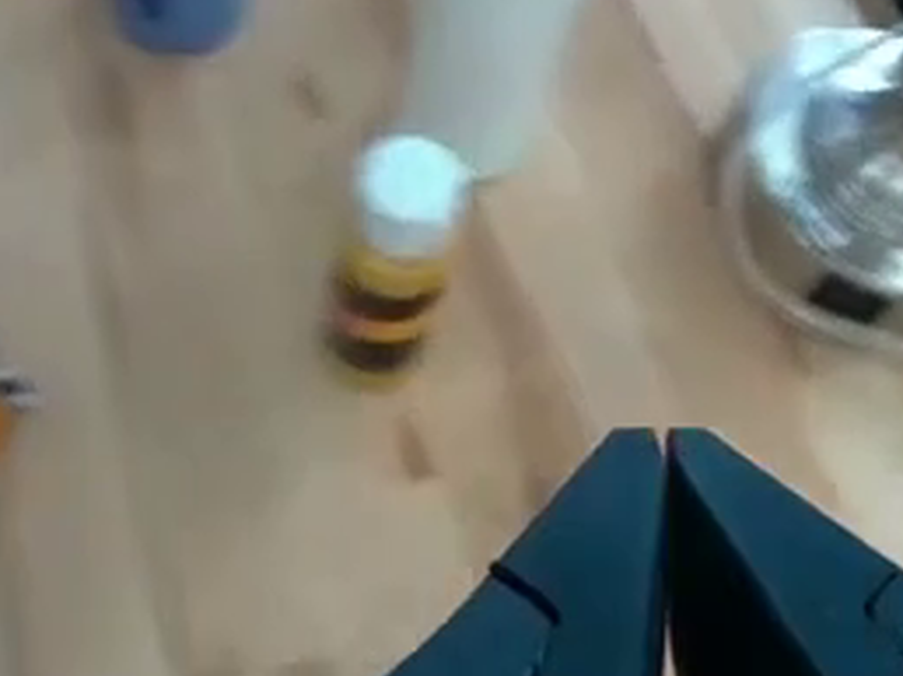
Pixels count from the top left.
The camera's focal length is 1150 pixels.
the yellow bottle seen at x=411, y=183 camera depth - 0.293m.
the yellow bottle seen at x=411, y=183 span across - 0.027m.
